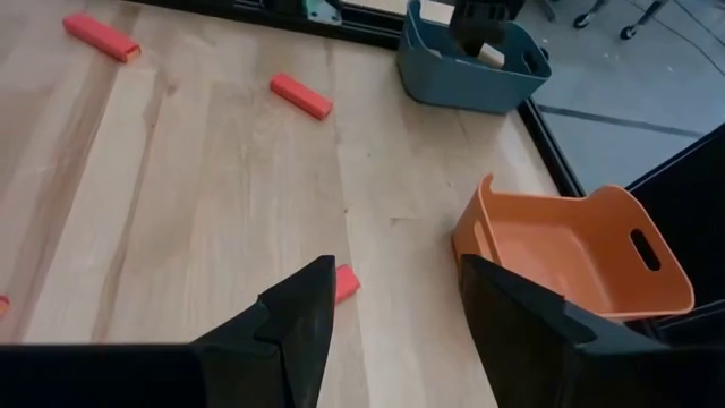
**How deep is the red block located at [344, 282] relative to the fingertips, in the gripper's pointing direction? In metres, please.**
~0.175 metres

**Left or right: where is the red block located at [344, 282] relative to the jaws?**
left

